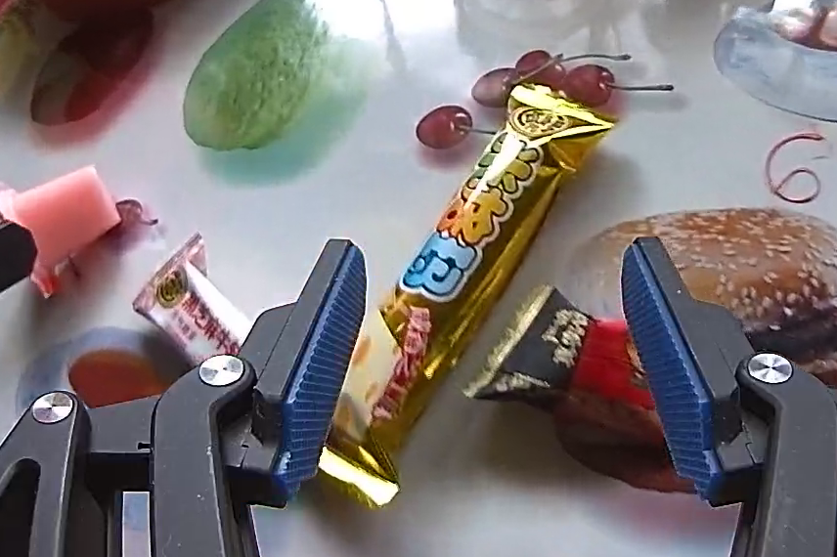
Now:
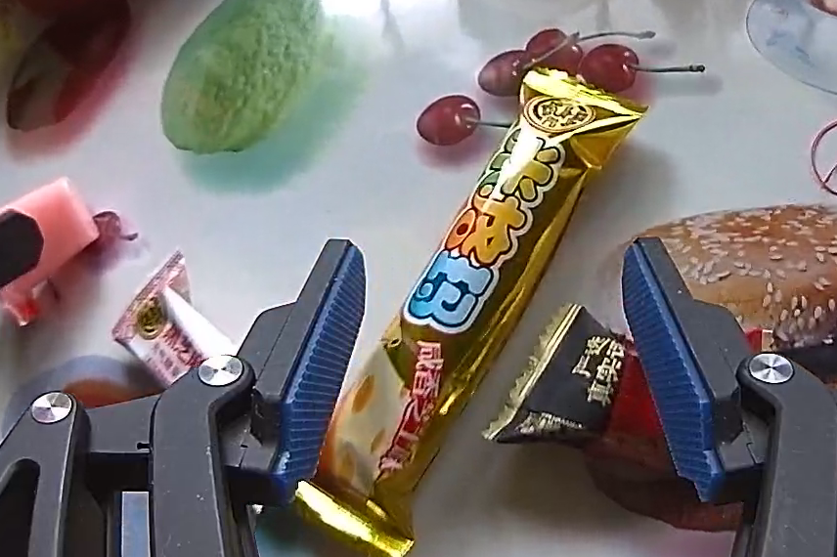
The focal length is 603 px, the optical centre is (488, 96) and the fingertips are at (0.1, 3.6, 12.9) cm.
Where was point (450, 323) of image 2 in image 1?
[438, 292]
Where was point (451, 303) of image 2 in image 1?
[440, 275]
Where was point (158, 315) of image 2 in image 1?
[179, 285]
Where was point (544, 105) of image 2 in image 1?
[527, 113]
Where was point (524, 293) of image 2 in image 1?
[503, 273]
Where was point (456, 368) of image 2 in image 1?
[442, 333]
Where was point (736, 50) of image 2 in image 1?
[704, 72]
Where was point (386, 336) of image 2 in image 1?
[382, 304]
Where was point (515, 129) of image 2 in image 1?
[501, 134]
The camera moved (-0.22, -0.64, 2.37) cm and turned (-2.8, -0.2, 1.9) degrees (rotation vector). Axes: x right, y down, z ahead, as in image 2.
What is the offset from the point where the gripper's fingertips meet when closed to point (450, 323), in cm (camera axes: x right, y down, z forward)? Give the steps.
Match in image 1: (438, 292)
Lens distortion: small
Corrected for the turn = (438, 292) rotated by (2.8, 0.2, -1.9) degrees = (447, 261)
Parallax in y = 261 − 323 = -62 px
Pixels from centre = 261 − 96 = 165 px
Depth = (focal length × move down − pixels from centre × move ahead) ÷ parallax = (603 × (-0.64) − 165 × 2.37) ÷ (-62) = (-385.92 − 391.05) ÷ (-62) = -776.97 ÷ (-62) = 12.5 cm
Right of the camera ≈ -0.8 cm
Down from the camera ≈ 5.0 cm
Offset = (right, down, depth) − fingertips = (-0.8, 5.0, 12.5) − (0.1, 3.6, 12.9) = (-0.9, 1.4, -0.4) cm
Is that point where the fingertips would close? maybe
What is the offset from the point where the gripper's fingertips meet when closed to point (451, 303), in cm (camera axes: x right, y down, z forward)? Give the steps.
Match in image 1: (440, 275)
Lens distortion: small
Corrected for the turn = (440, 275) rotated by (2.8, 0.2, -1.9) degrees = (448, 245)
Parallax in y = 245 − 303 = -58 px
Pixels from centre = 245 − 96 = 149 px
Depth = (focal length × move down − pixels from centre × move ahead) ÷ parallax = (603 × (-0.64) − 149 × 2.37) ÷ (-58) = (-385.92 − 353.13) ÷ (-58) = -739.05 ÷ (-58) = 12.7 cm
Right of the camera = (x − centre x) × depth ÷ focal length = (451 − 488) × 12.7 ÷ 603 = -0.8 cm
Down from the camera = (y − centre y) × depth ÷ focal length = (303 − 96) × 12.7 ÷ 603 = 4.4 cm
Offset = (right, down, depth) − fingertips = (-0.8, 4.4, 12.7) − (0.1, 3.6, 12.9) = (-0.9, 0.8, -0.2) cm
Is that point where the fingertips would close? yes
